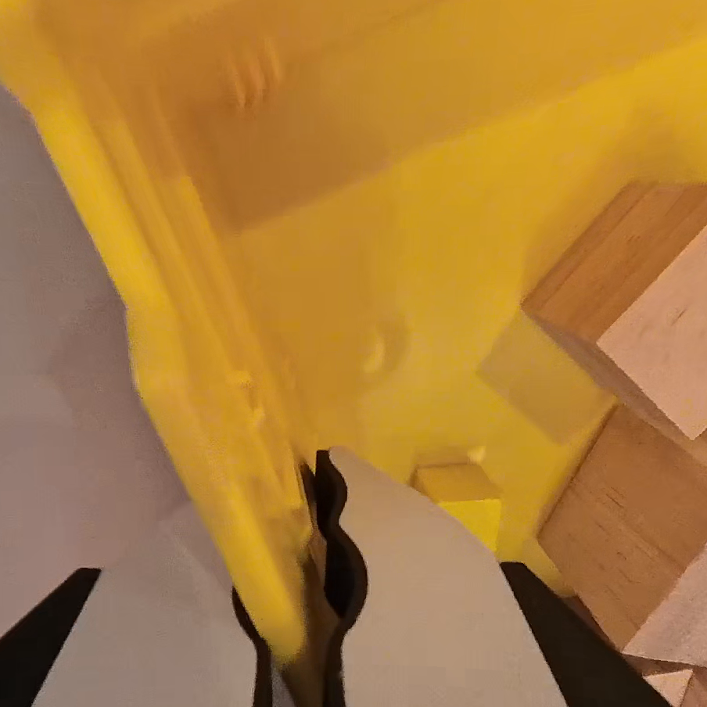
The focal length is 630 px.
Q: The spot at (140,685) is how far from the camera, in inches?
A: 2.6 in
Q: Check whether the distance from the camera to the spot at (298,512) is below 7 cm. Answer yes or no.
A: no
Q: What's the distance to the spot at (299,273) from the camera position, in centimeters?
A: 16.5 cm
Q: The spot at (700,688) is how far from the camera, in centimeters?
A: 17.3 cm
